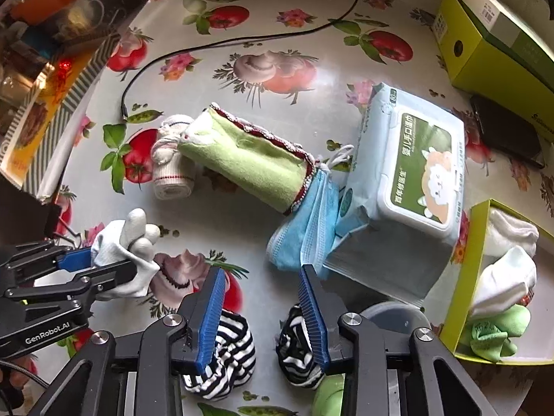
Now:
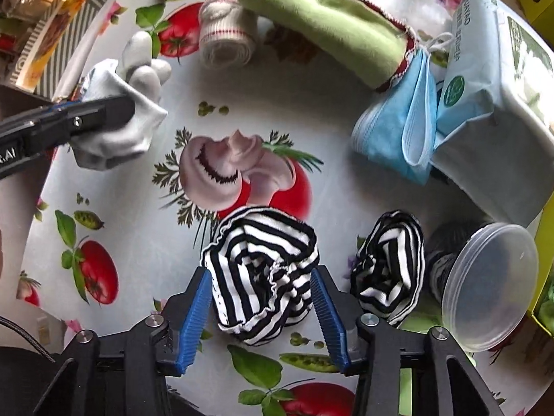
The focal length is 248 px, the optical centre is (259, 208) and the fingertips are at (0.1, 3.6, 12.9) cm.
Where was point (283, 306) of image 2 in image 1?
[229, 373]
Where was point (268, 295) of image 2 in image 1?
[216, 365]
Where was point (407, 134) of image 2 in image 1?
[305, 247]
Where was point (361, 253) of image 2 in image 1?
[281, 333]
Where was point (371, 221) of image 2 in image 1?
[287, 310]
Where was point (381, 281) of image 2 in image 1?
[298, 351]
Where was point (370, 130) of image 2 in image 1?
[277, 248]
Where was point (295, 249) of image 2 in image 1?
[233, 333]
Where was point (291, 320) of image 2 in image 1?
[238, 382]
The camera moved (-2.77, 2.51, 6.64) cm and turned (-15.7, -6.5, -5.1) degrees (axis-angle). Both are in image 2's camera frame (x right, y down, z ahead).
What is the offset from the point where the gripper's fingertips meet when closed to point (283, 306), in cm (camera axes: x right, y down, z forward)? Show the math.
Same point in image 1: (229, 373)
Lens distortion: too large to triangulate
Estimated depth ≈ 14.2 cm
Right of the camera ≈ 1.4 cm
Down from the camera ≈ 6.0 cm
From the fingertips = (right, down, depth) - fingertips = (1.4, 6.0, 14.2) - (0.1, 3.6, 12.9) = (1.3, 2.4, 1.3) cm
Between the fingers? no
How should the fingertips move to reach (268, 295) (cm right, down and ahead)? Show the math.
Same point in image 1: (216, 365)
Lens distortion: too large to triangulate
Estimated depth ≈ 13.5 cm
Right of the camera ≈ 0.5 cm
Down from the camera ≈ 4.9 cm
From the fingertips = (right, down, depth) - fingertips = (0.5, 4.9, 13.5) - (0.1, 3.6, 12.9) = (0.4, 1.3, 0.6) cm
Between the fingers? maybe
